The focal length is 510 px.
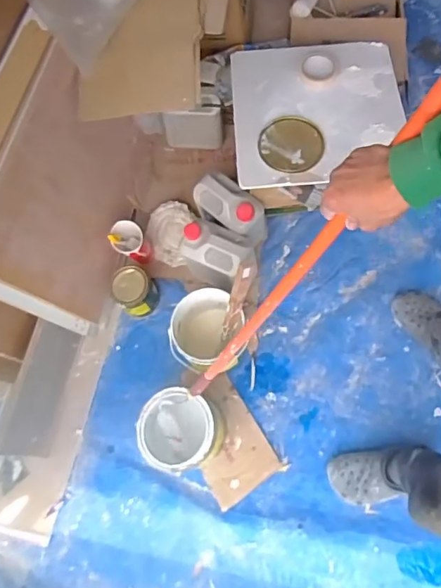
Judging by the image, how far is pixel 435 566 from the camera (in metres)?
1.24

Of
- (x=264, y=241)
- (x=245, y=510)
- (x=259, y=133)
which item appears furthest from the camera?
(x=264, y=241)

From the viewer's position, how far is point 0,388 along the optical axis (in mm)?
1492

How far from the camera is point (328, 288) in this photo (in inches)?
56.83

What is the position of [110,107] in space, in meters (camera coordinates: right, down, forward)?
(-0.251, -0.445, 1.143)

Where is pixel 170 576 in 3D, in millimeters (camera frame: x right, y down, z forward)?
(-102, 614, 1315)

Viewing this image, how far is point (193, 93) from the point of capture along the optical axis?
113.9 cm

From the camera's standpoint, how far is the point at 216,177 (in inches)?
51.97

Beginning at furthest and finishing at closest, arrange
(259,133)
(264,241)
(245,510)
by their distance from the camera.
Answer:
(264,241), (245,510), (259,133)

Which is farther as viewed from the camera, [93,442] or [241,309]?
[93,442]

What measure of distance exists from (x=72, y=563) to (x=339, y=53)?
55.64 inches

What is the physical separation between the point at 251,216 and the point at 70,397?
672mm

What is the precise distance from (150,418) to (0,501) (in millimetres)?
479

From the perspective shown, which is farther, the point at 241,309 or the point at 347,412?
the point at 347,412

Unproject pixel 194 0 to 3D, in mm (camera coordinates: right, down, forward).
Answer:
(-62, -724, 1138)

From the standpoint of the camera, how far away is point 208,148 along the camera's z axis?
5.292 ft

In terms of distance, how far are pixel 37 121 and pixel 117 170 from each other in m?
0.35

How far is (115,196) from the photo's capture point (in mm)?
1432

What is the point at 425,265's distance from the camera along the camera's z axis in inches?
56.17

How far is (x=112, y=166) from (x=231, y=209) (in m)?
0.39

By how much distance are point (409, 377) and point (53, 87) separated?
1145mm

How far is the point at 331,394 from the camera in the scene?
136.3 centimetres

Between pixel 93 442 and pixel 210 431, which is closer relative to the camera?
pixel 210 431
